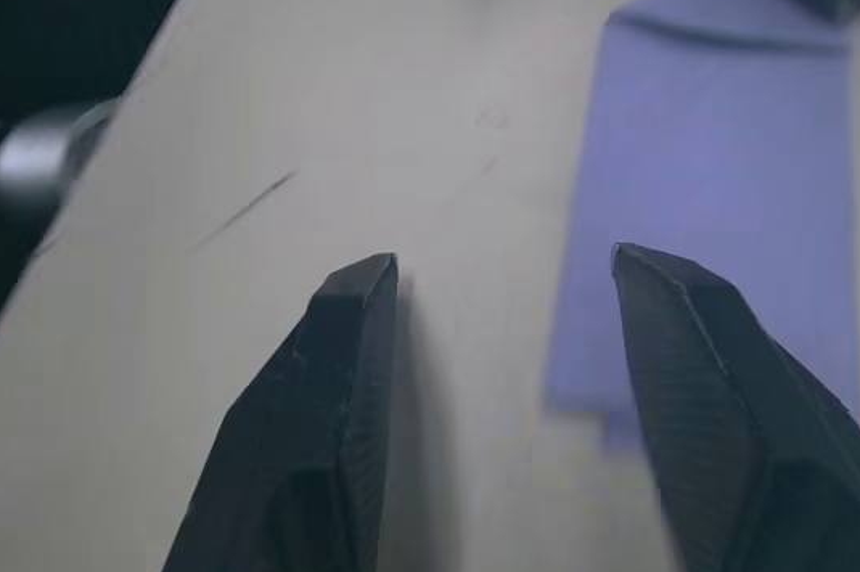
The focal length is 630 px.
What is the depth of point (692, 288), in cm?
7.5
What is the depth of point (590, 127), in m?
0.124
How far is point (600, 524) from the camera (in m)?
0.087
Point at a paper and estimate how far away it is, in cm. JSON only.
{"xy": [717, 158], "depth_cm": 11.7}
